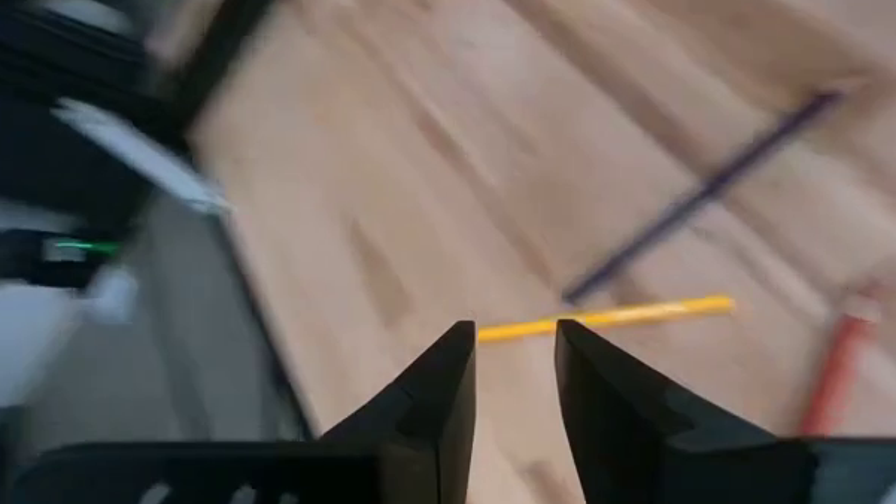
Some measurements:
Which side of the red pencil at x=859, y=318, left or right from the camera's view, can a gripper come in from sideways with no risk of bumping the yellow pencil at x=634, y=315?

right

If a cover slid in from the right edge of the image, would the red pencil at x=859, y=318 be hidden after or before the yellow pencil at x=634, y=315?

before

